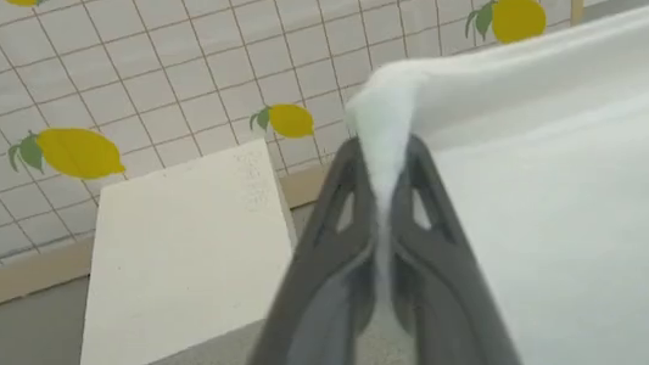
Between the tiled wall panel @ (71, 1) and the spot at (239, 99), the greater distance from the camera belongs to the spot at (239, 99).
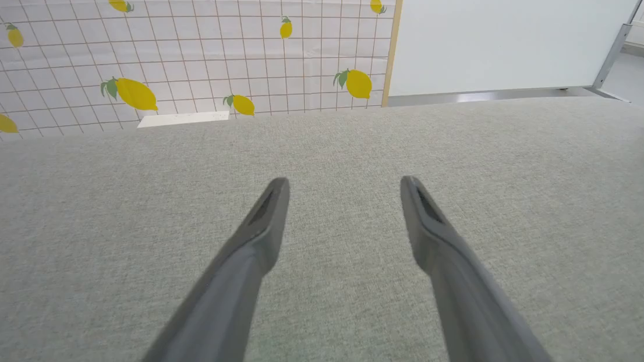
Between the white panel @ (510, 24) and the spot at (486, 215), the greater distance from the camera belongs to the white panel @ (510, 24).
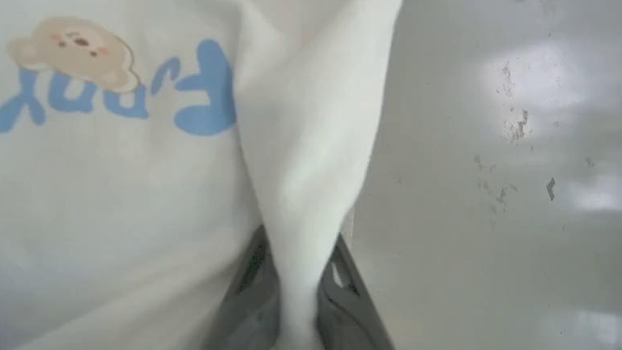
Between the spot at (599, 309) and the shiny pale floor @ (534, 232), the greater distance from the camera belongs to the spot at (599, 309).
